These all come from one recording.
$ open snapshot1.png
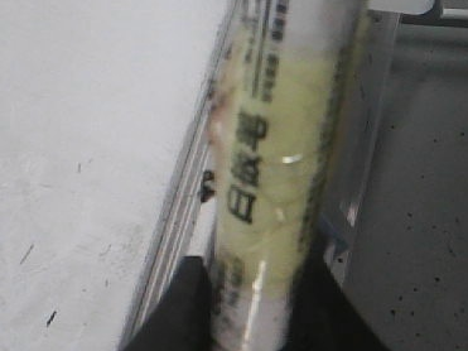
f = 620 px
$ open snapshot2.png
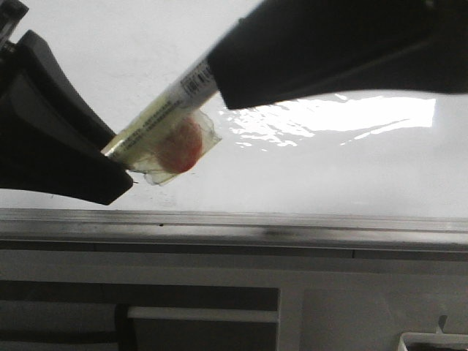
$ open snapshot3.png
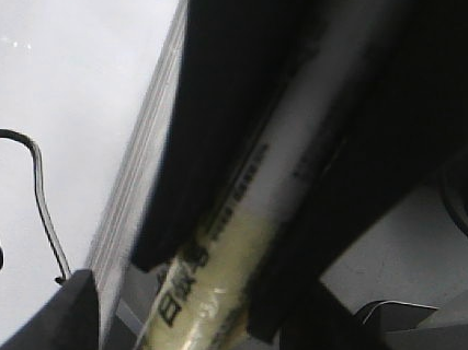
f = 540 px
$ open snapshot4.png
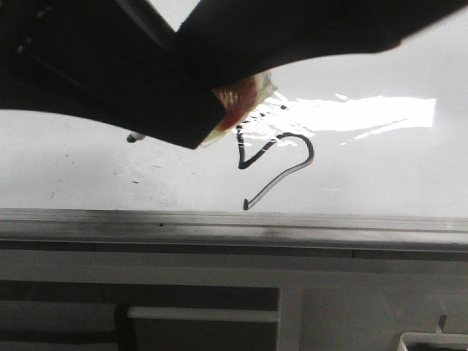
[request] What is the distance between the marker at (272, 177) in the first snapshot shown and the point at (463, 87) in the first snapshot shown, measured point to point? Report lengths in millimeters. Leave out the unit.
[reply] 1094
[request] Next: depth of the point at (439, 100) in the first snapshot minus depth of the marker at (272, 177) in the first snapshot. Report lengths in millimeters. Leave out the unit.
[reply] 1008
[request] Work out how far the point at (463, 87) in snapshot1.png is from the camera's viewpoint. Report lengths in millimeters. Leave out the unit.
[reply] 1100
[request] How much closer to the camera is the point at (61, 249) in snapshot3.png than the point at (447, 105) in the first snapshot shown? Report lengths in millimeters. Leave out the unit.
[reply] 871
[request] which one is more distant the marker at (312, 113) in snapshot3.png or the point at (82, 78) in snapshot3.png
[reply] point at (82, 78) in snapshot3.png
